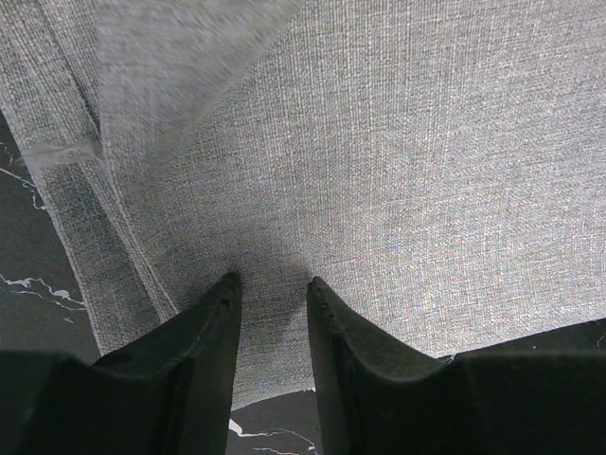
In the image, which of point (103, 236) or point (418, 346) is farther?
point (418, 346)

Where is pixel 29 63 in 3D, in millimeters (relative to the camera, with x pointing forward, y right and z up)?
(98, -68, 41)

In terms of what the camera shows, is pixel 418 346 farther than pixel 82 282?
Yes

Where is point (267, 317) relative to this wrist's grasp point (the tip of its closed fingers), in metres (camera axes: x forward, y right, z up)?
(0.001, -0.002, -0.014)

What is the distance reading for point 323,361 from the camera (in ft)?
0.313

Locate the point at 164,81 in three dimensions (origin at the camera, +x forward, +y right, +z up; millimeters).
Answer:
(106, -37, 39)

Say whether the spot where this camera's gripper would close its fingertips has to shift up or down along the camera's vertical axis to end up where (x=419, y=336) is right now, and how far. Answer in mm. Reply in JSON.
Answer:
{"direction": "down", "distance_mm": 24}

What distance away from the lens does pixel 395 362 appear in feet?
0.240

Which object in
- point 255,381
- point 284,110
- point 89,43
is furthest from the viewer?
point 255,381

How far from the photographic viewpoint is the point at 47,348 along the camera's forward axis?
0.479 ft

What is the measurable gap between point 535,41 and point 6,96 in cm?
14.9

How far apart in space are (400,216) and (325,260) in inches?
1.19

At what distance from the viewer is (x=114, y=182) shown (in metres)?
0.114

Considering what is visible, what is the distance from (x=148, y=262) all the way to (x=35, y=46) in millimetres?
66

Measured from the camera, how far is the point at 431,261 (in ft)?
0.515

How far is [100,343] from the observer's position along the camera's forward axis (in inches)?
5.27

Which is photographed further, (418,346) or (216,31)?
(418,346)

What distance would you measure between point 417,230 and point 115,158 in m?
0.103

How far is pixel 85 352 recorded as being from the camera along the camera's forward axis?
0.151 meters

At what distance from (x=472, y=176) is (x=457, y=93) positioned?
0.031 metres

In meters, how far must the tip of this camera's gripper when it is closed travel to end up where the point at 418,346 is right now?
0.066

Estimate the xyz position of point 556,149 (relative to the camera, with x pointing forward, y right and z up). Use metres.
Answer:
(0.147, 0.088, 0.027)

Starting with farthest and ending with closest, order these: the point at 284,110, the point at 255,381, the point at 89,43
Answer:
the point at 255,381, the point at 284,110, the point at 89,43

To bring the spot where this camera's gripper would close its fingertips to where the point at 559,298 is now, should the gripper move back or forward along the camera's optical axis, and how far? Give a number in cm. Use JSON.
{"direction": "forward", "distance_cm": 2.0}

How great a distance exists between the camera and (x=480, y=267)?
0.528 ft

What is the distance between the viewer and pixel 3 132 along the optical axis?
0.349 feet

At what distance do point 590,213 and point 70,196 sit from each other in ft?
0.599
